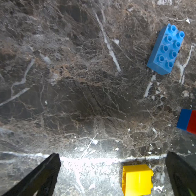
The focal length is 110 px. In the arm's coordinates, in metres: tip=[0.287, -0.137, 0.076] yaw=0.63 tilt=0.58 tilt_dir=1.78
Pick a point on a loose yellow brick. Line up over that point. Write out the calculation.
Loose yellow brick: pixel (137, 179)
Where the gripper would land: (100, 135)
Error right in the picture ≈ 0.050 m
Error up in the picture ≈ -0.056 m
Picture right, in the arm's axes = (cos(yaw), sin(yaw)) = (cos(0.63), sin(0.63)) = (0.808, 0.589)
Picture up, in the arm's axes = (-sin(yaw), cos(yaw)) = (-0.589, 0.808)
Move = error right × picture right + error up × picture up = 0.050 × (0.808, 0.589) + (-0.056) × (-0.589, 0.808) = (0.073, -0.016) m
New position = tip + move = (0.287, -0.137) + (0.073, -0.016) = (0.360, -0.153) m
Length of the move = √(0.073² + (-0.016)²) = 0.075 m
Lined up before the move (within 0.02 m)? 0.075 ≥ 0.02, so no
